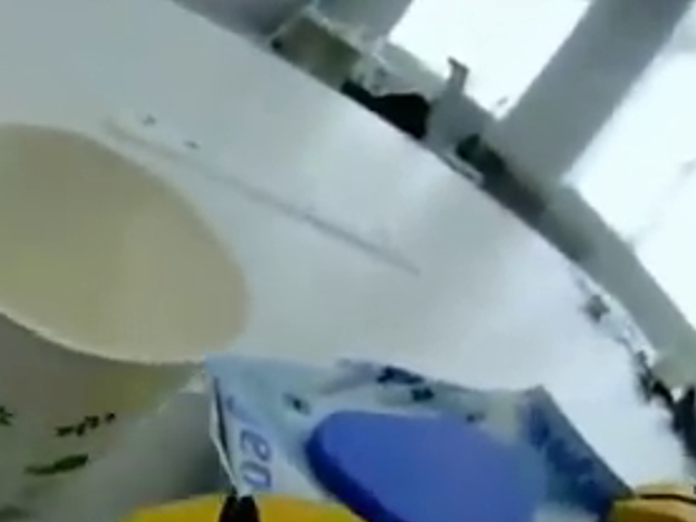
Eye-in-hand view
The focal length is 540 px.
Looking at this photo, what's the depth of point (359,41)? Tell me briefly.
The depth is 314.9 cm.
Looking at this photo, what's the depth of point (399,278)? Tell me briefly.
The depth is 42.7 cm.
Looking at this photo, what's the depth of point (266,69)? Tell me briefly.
The depth is 73.1 cm.
